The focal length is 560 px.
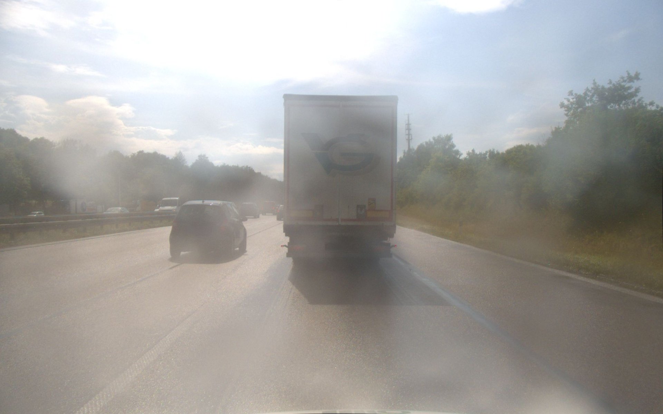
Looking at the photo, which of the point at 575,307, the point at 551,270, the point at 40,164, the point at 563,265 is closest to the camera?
the point at 575,307

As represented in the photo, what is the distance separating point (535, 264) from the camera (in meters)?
14.8

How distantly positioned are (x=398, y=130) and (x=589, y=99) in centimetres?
2637

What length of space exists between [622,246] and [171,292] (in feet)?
61.1

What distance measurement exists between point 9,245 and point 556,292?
671 inches

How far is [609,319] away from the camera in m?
7.68

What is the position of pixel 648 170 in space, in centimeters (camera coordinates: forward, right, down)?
(2532, 1414, -143)

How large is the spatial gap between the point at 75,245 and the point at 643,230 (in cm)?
2138

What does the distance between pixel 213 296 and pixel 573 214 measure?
23.5 m

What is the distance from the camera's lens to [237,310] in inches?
314

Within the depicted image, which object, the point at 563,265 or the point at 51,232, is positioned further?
the point at 51,232

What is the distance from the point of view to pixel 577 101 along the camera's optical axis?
1296 inches

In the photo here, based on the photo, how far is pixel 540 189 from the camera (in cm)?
3533

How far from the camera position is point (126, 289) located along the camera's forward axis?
974 centimetres

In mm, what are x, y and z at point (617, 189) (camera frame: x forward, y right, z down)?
(25201, 12691, -605)

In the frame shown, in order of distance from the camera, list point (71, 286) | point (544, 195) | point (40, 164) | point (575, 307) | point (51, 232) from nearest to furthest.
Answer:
point (575, 307) → point (71, 286) → point (51, 232) → point (544, 195) → point (40, 164)

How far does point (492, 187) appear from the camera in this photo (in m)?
47.3

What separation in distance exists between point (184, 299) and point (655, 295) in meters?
8.03

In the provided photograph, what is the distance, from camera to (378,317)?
7.52 m

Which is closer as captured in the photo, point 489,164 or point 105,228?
point 105,228

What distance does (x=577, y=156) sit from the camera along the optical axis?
91.4 ft

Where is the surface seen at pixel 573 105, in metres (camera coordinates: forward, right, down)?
(33.43, 14.20, -5.60)

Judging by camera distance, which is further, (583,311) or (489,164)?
(489,164)
